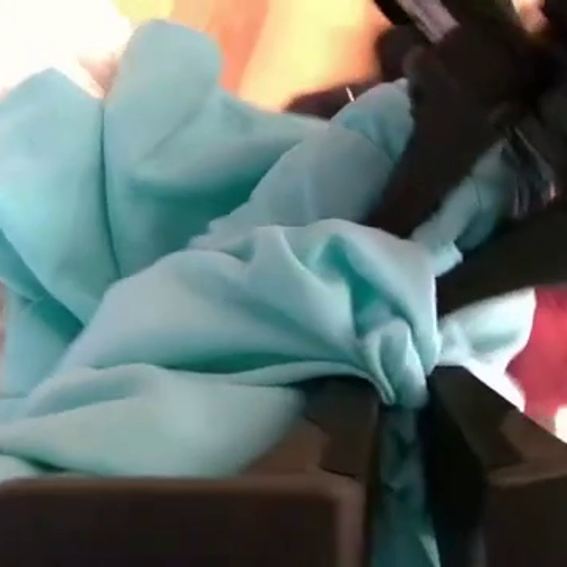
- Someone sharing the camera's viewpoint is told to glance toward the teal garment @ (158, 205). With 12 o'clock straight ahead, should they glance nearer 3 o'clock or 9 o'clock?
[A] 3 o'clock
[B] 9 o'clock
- B
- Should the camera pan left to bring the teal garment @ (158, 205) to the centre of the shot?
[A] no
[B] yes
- B
